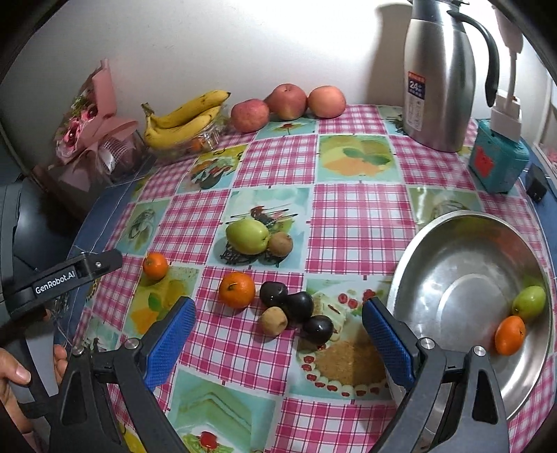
> Regardless of apparent size in the photo, which is smaller, the green fruit at (248, 235) or the small tan fruit at (273, 320)? Format: JSON
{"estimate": "small tan fruit"}
> From the small brown fruit at (279, 246), in which camera directions and by how much does the steel bowl at (459, 277) lie? Left/right, up/down, forward/back please. I need it in cm. Round it. Count right and up and forward as positive. Format: JSON
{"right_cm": 19, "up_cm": -3, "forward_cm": -6}
> To get to the steel bowl at (459, 277) in this view, which way must the green fruit at (248, 235) slide, left or right? Format: JSON
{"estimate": "right"}
> With fingers that open to 1 centimeter, is the small brown fruit at (279, 246) too wide for the gripper to close around it? Format: JSON
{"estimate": true}
> To get to the small tan fruit at (273, 320), what vertical direction in the photo does the green fruit at (248, 235) need to move in? Format: JSON
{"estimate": "down"}
> In comparison with the steel bowl at (459, 277), is the small tan fruit at (273, 320) positioned left or right in the photo? Format: JSON
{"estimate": "left"}
